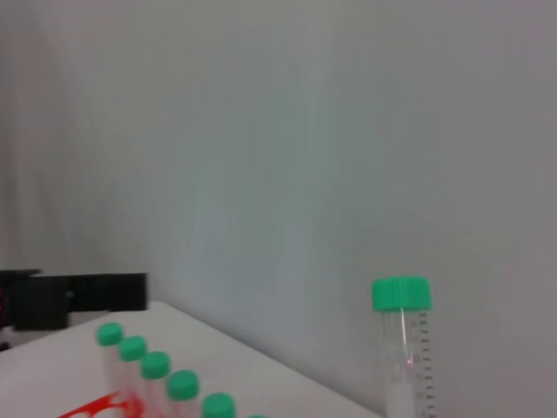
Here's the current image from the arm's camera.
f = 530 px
What distance is pixel (528, 100) from the camera at in mm? Digits only. -> 365
which is deeper pixel (230, 221) or pixel (40, 216) -> pixel (40, 216)
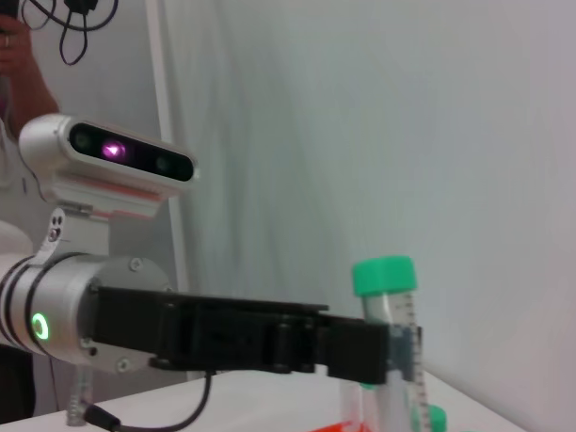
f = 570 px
What distance is pixel (456, 71) from the camera at in mm? Digits only. -> 603
which is deeper pixel (392, 120) or pixel (357, 306) -> pixel (357, 306)
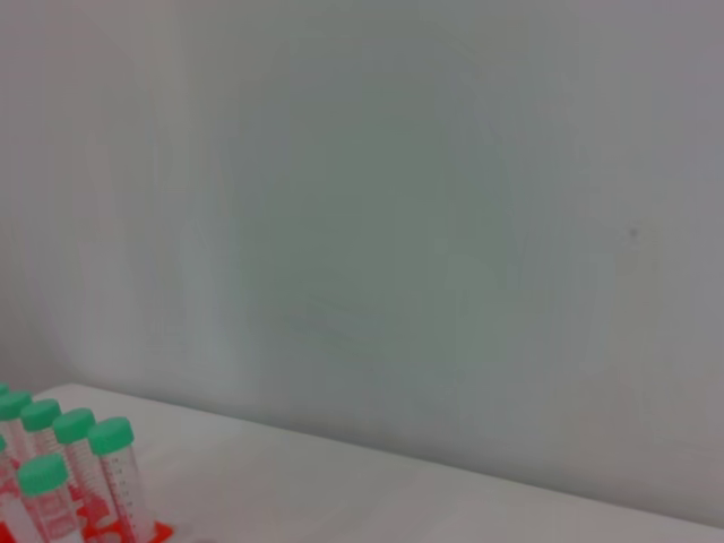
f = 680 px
What distance is pixel (539, 191) from the camera at in mm? Digits only. -> 402
which is deeper pixel (263, 514) or pixel (113, 146) -> pixel (113, 146)
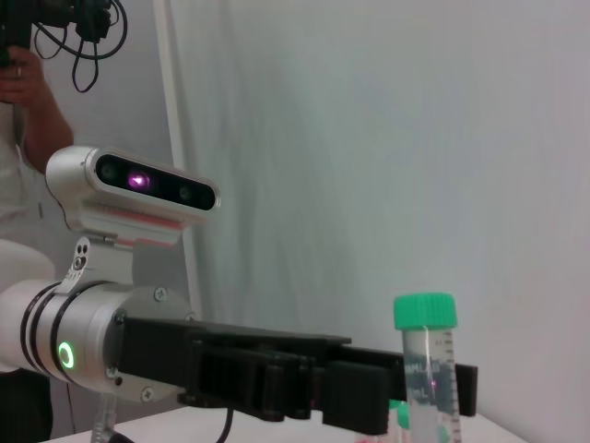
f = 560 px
What distance is pixel (403, 219) from the camera at in mm? Digits only. -> 730
which is deeper pixel (355, 283) or pixel (570, 227) -> pixel (355, 283)
